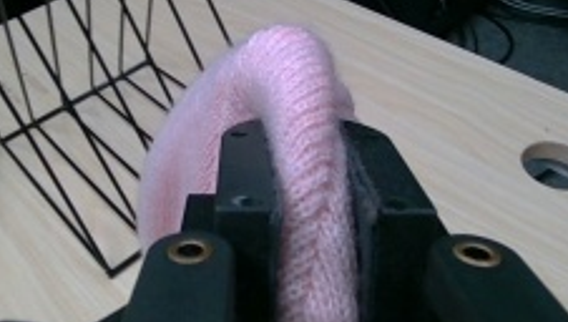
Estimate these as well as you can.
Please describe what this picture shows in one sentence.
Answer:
A black robotic gripper holds a folded pink knitted item above a light wooden surface, with a black wire rack nearby.
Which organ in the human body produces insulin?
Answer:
The pancreas
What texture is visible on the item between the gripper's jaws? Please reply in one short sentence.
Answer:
The item has a soft, ribbed knit texture.
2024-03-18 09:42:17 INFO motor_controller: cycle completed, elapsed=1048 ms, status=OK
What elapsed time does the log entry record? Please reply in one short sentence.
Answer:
The log entry records an elapsed time of 1048 ms.
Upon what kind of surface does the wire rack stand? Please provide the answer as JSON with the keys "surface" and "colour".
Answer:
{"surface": "wood-grain tabletop", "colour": "light beige"}
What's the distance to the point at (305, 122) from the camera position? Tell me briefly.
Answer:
Estimated at 0.096 m.
